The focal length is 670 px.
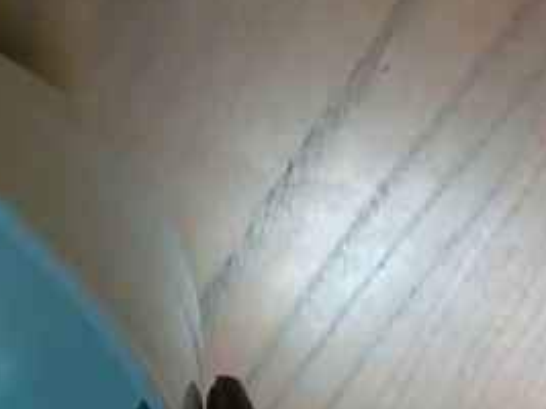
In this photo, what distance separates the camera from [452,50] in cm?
16.0

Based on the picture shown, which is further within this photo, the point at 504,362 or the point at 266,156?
the point at 504,362

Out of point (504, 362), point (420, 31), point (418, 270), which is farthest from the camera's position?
point (504, 362)

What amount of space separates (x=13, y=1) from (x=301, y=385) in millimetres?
123

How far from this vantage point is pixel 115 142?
14.4 centimetres

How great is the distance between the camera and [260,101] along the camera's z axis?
0.494ft

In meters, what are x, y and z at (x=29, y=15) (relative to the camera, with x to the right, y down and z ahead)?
(-0.049, -0.038, 0.129)

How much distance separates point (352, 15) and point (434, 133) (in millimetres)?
37

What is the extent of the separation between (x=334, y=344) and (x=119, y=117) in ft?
0.281

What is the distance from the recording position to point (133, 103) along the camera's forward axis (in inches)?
5.60

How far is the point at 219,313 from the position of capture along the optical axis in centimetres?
16.9

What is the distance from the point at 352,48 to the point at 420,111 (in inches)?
0.95

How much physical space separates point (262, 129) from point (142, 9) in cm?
3.9

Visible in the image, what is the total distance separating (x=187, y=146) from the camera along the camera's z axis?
0.149 m

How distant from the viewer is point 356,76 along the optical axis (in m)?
0.155

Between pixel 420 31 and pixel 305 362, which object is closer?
pixel 420 31

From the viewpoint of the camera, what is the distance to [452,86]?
0.163 metres

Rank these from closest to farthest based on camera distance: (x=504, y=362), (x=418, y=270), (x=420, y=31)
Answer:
(x=420, y=31), (x=418, y=270), (x=504, y=362)

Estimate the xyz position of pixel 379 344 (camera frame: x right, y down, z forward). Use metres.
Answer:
(0.028, 0.038, 0.188)

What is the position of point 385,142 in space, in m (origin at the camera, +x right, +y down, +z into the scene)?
(0.026, -0.015, 0.164)

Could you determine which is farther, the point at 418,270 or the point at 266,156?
the point at 418,270

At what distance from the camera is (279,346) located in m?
0.178
